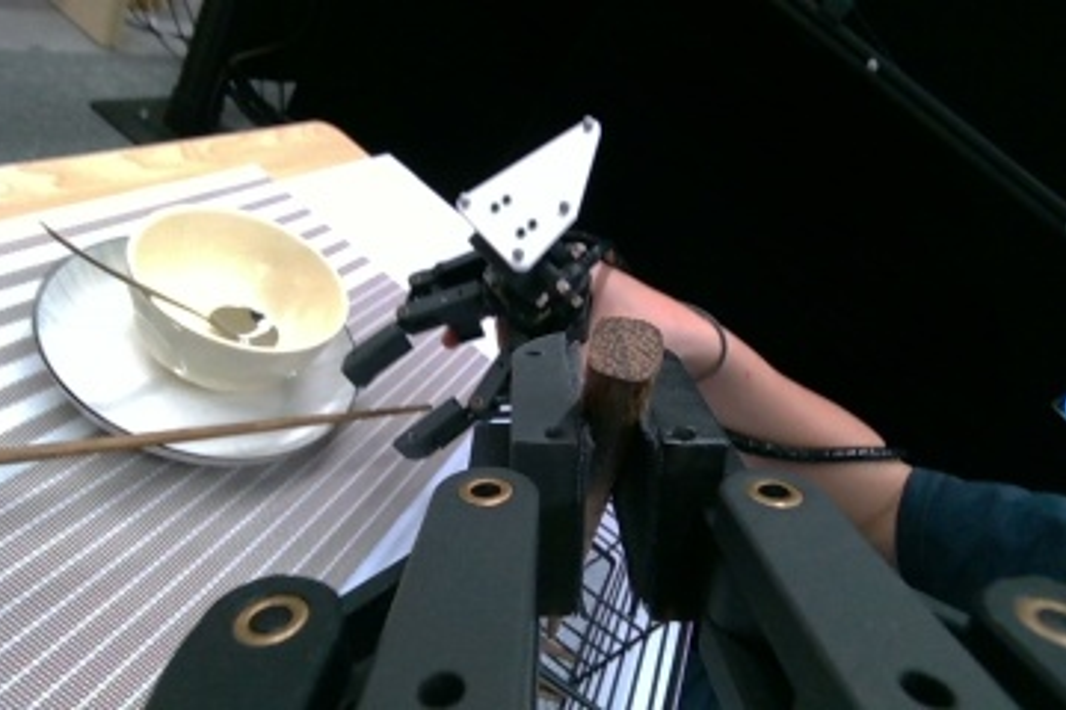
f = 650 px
Q: Out of the chopstick and the bowl, which is closer in?
A: It's the chopstick.
Q: To pick up the bowl, how wide is it across?
A: I'd estimate 11.9 cm.
